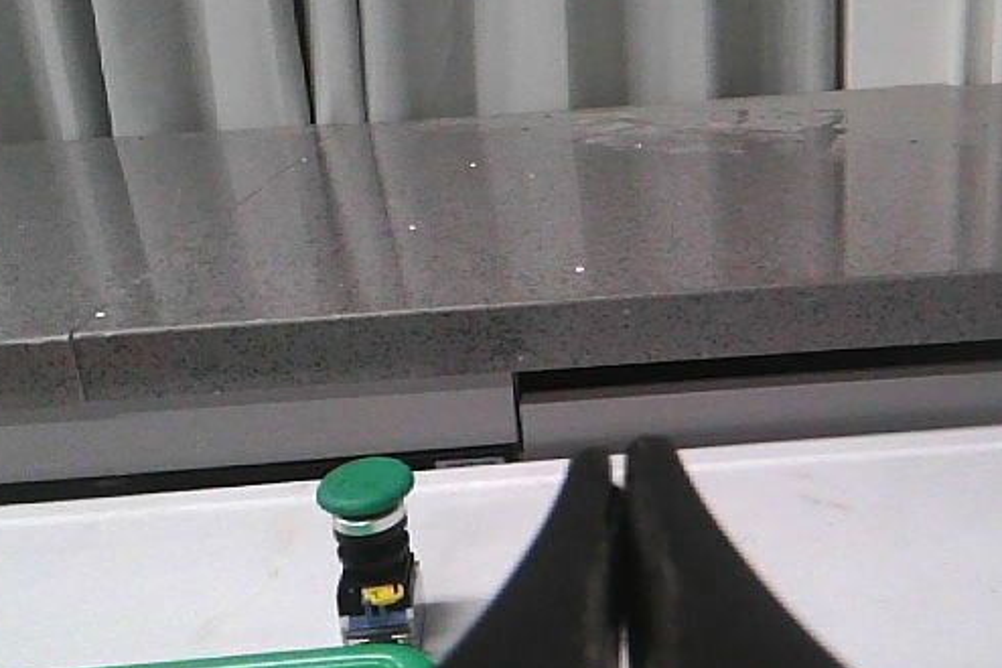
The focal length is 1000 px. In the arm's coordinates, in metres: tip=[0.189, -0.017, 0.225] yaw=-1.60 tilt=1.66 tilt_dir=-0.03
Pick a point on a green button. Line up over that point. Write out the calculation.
Green button: pixel (370, 545)
Spot straight below the gripper: below the picture
Offset right in the picture ≈ -0.112 m
Offset up in the picture ≈ 0.248 m
Picture right, in the arm's axes = (cos(yaw), sin(yaw)) = (cos(-1.60), sin(-1.60)) = (-0.029, -1.000)
Picture up, in the arm's axes = (-sin(yaw), cos(yaw)) = (1.000, -0.029)
Move = offset right × picture right + offset up × picture up = -0.112 × (-0.029, -1.000) + 0.248 × (1.000, -0.029) = (0.251, 0.105) m
Goal = tip + move = (0.189, -0.017) + (0.251, 0.105) = (0.440, 0.088) m
Length of the move = √(0.251² + 0.105²) = 0.272 m
Already lined up (within 0.02 m)? 0.272 ≥ 0.02, so no
